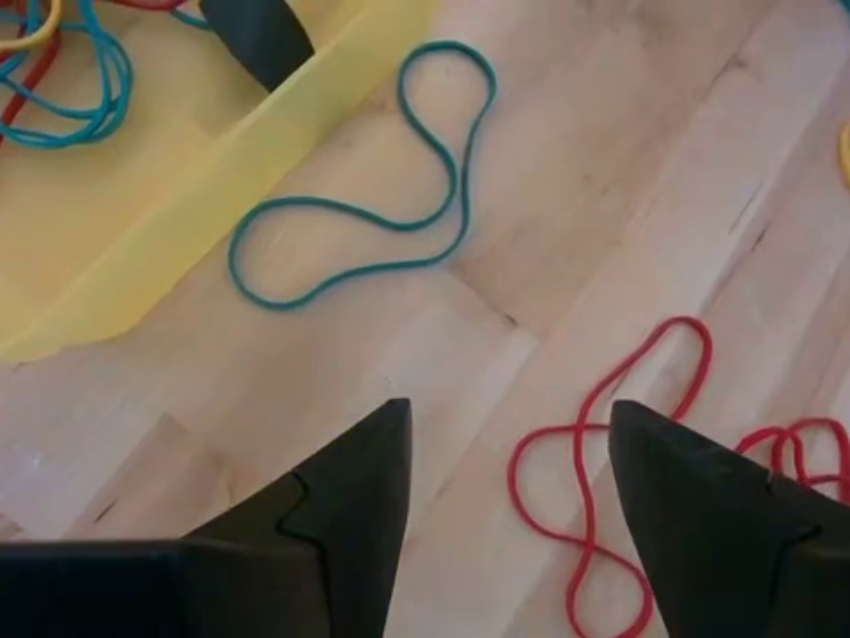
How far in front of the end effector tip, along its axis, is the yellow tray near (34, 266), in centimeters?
7.2 centimeters.
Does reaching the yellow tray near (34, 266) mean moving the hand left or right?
Left.
